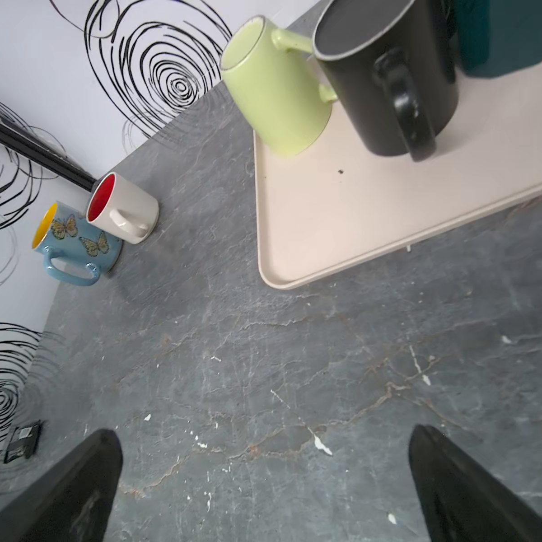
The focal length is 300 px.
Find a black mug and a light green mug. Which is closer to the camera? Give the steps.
Black mug: at (380, 42), depth ~ 18.1 cm
Light green mug: at (280, 96), depth ~ 28.8 cm
Depths: 18.1 < 28.8
Answer: black mug
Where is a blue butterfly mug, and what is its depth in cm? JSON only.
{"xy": [70, 240], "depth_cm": 49.4}
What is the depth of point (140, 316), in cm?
43.5
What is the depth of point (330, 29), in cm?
21.4
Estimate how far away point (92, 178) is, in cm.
87.9
